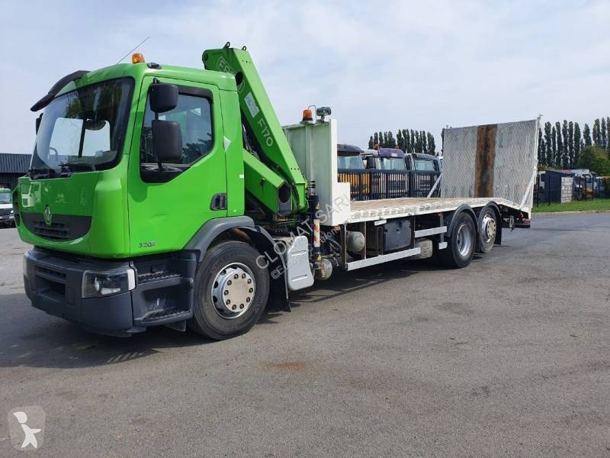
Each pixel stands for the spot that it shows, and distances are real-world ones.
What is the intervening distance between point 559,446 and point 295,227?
3976mm

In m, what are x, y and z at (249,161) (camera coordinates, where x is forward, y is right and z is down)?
(5.61, -0.64, -0.78)

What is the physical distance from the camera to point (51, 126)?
199 inches

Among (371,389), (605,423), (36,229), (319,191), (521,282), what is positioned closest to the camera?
(605,423)

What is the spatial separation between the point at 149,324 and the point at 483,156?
8.88 meters

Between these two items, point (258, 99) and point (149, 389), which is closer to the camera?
point (149, 389)

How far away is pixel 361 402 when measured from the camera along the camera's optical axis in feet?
12.0

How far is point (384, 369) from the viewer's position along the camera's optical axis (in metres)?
4.26

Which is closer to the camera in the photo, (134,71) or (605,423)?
(605,423)

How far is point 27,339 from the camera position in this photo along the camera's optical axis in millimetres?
5395

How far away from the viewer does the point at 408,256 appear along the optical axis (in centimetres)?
794

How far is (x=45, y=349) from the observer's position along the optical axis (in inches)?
198

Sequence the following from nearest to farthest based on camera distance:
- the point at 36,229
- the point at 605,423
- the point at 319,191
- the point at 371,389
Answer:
the point at 605,423 < the point at 371,389 < the point at 36,229 < the point at 319,191

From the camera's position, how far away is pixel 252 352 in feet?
15.8

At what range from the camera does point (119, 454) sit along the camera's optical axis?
3057mm

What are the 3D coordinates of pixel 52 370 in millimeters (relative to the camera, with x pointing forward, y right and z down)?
(4484, -2338, 1312)

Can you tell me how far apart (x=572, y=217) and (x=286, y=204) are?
18.6 metres

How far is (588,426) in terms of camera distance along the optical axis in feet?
10.6

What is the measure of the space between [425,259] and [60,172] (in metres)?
7.14

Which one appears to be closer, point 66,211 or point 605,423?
point 605,423

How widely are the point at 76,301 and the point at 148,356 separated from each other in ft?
2.91

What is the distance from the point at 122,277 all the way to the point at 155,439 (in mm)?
1587

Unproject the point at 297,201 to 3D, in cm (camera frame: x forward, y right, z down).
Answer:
(600, -9, -35)
